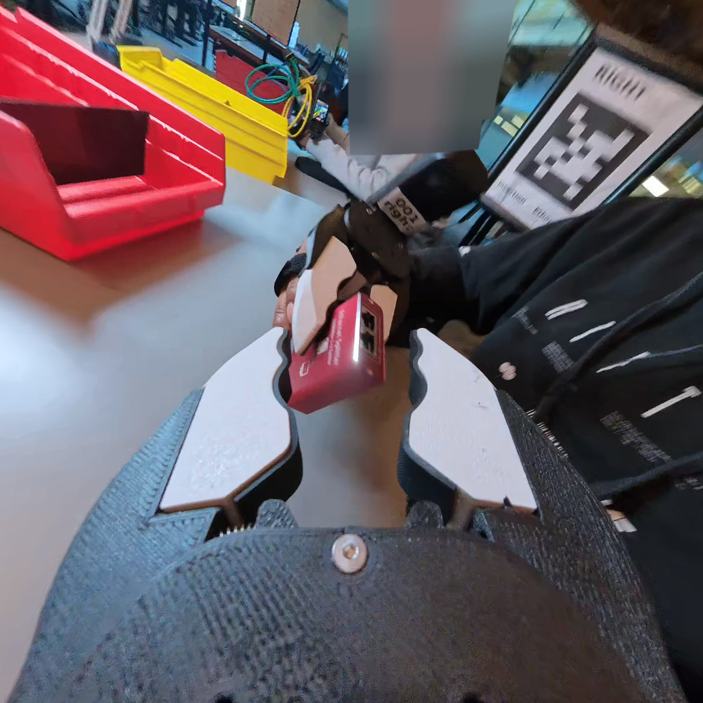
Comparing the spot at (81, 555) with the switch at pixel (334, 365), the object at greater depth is the switch at pixel (334, 365).
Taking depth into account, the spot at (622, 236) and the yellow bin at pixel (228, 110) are 65.1 cm apart.
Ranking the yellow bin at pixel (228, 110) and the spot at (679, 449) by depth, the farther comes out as the yellow bin at pixel (228, 110).
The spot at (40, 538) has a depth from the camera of 14.2 cm.
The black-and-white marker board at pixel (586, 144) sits 55.5 cm from the camera.
